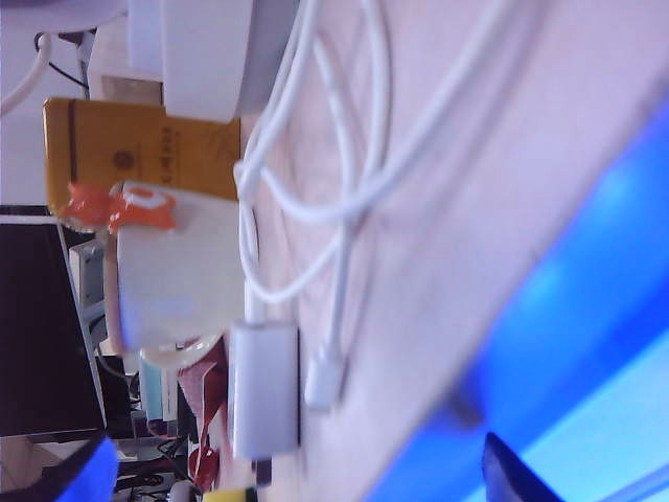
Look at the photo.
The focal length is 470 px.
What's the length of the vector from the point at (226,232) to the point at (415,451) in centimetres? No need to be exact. 20
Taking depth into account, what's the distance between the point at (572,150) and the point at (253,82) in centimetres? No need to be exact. 16
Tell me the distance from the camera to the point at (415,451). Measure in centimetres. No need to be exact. 10
